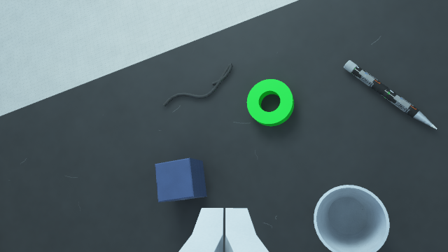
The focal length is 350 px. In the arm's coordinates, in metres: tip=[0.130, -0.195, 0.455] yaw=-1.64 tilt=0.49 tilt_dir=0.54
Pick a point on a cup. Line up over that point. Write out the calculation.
Cup: pixel (351, 220)
Going straight down, the gripper lands at: (299, 202)
Offset right in the image ≈ 0.068 m
Offset up in the image ≈ -0.021 m
Image right, in the arm's axes = (cos(yaw), sin(yaw)) = (cos(-1.64), sin(-1.64)) = (-0.069, -0.998)
Image up, in the arm's axes = (-sin(yaw), cos(yaw)) = (0.998, -0.069)
Move = offset right × image right + offset up × image up = 0.068 × (-0.069, -0.998) + (-0.021) × (0.998, -0.069) = (-0.026, -0.066) m
Goal = tip + move = (0.130, -0.195) + (-0.026, -0.066) = (0.104, -0.261) m
Distance to move = √((-0.026)² + (-0.066)²) = 0.071 m
Already lined up (within 0.02 m)? 0.071 ≥ 0.02, so no
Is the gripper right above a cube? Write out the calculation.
Cube: pixel (180, 180)
Going straight down, the gripper lands at: (299, 202)
Offset right in the image ≈ -0.159 m
Offset up in the image ≈ 0.030 m
Image right, in the arm's axes = (cos(yaw), sin(yaw)) = (cos(-1.64), sin(-1.64)) = (-0.069, -0.998)
Image up, in the arm's axes = (-sin(yaw), cos(yaw)) = (0.998, -0.069)
Move = offset right × image right + offset up × image up = -0.159 × (-0.069, -0.998) + 0.030 × (0.998, -0.069) = (0.041, 0.157) m
Goal = tip + move = (0.130, -0.195) + (0.041, 0.157) = (0.171, -0.038) m
Distance to move = √(0.041² + 0.157²) = 0.162 m
Lined up (within 0.02 m)? 0.162 ≥ 0.02, so no
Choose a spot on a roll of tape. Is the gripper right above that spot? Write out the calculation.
Roll of tape: pixel (264, 91)
Going straight down, the gripper lands at: (299, 202)
Offset right in the image ≈ -0.044 m
Offset up in the image ≈ 0.160 m
Image right, in the arm's axes = (cos(yaw), sin(yaw)) = (cos(-1.64), sin(-1.64)) = (-0.069, -0.998)
Image up, in the arm's axes = (-sin(yaw), cos(yaw)) = (0.998, -0.069)
Move = offset right × image right + offset up × image up = -0.044 × (-0.069, -0.998) + 0.160 × (0.998, -0.069) = (0.163, 0.033) m
Goal = tip + move = (0.130, -0.195) + (0.163, 0.033) = (0.293, -0.162) m
Distance to move = √(0.163² + 0.033²) = 0.166 m
Lined up (within 0.02 m)? 0.166 ≥ 0.02, so no
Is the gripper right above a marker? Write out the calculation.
Marker: pixel (386, 92)
Going straight down, the gripper lands at: (299, 202)
Offset right in the image ≈ 0.121 m
Offset up in the image ≈ 0.148 m
Image right, in the arm's axes = (cos(yaw), sin(yaw)) = (cos(-1.64), sin(-1.64)) = (-0.069, -0.998)
Image up, in the arm's axes = (-sin(yaw), cos(yaw)) = (0.998, -0.069)
Move = offset right × image right + offset up × image up = 0.121 × (-0.069, -0.998) + 0.148 × (0.998, -0.069) = (0.139, -0.131) m
Goal = tip + move = (0.130, -0.195) + (0.139, -0.131) = (0.269, -0.326) m
Distance to move = √(0.139² + (-0.131)²) = 0.191 m
Lined up (within 0.02 m)? 0.191 ≥ 0.02, so no
